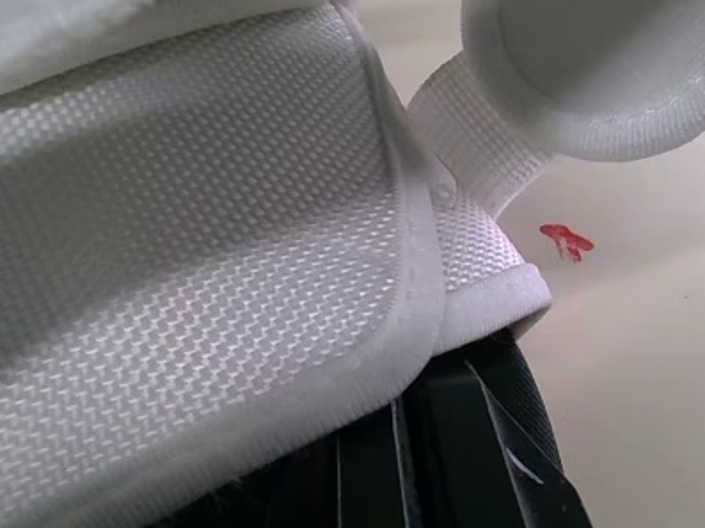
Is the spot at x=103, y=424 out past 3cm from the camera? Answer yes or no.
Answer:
Yes.
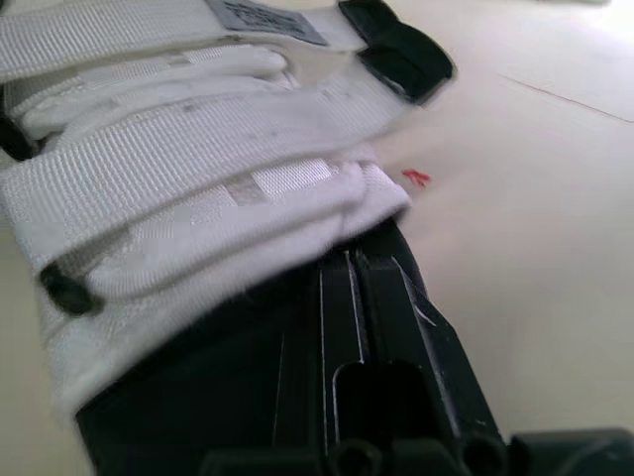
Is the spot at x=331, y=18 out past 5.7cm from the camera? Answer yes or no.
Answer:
Yes.
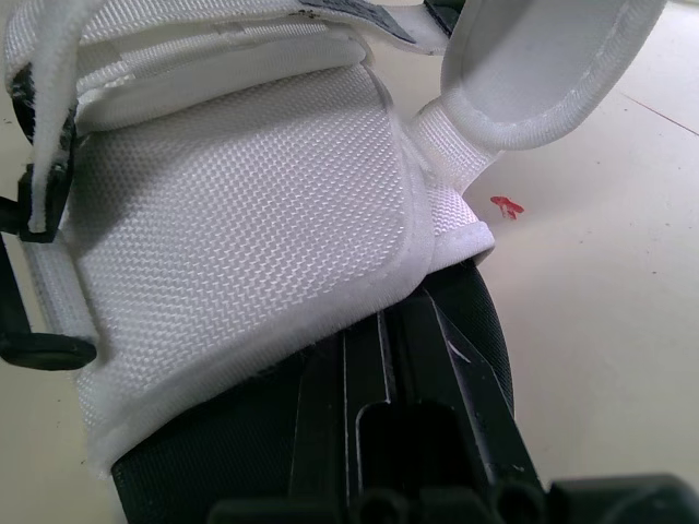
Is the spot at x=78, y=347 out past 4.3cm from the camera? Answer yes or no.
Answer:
Yes.
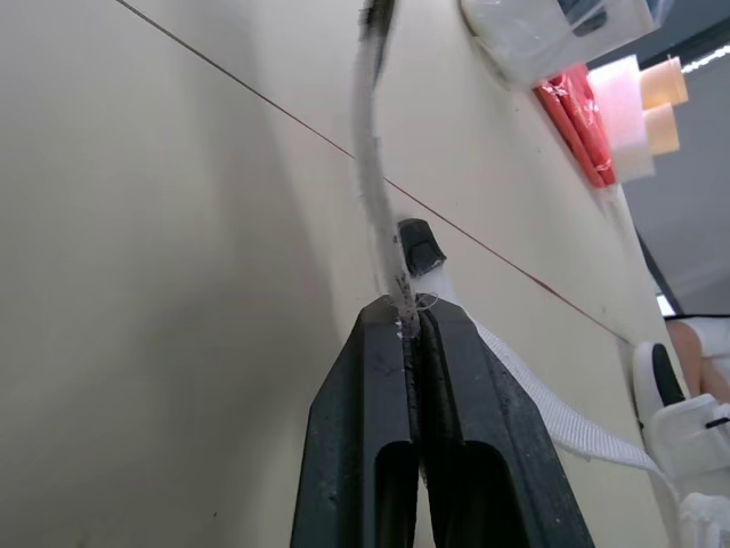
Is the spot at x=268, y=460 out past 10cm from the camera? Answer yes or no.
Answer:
No.
